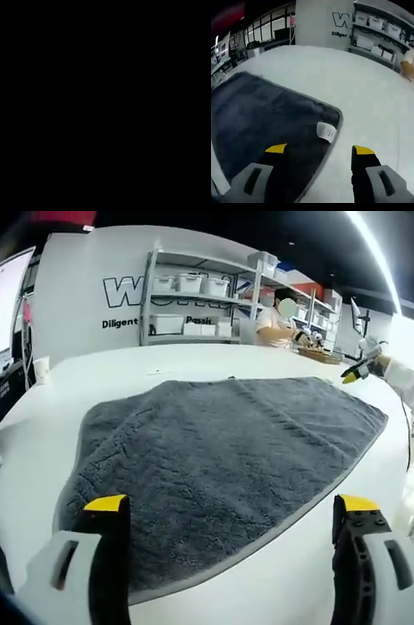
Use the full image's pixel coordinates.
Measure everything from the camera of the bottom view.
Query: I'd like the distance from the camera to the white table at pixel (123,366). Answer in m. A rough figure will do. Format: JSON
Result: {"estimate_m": 0.55}
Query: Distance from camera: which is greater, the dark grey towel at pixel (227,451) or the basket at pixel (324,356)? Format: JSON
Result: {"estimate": "basket"}
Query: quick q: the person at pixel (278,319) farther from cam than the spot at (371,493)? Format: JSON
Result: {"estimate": true}
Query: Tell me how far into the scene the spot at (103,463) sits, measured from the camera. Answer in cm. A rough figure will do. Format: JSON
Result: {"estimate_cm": 17}
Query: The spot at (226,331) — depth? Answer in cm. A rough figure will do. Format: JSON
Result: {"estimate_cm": 259}
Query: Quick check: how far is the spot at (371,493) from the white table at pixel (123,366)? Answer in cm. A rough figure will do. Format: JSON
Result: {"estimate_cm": 69}
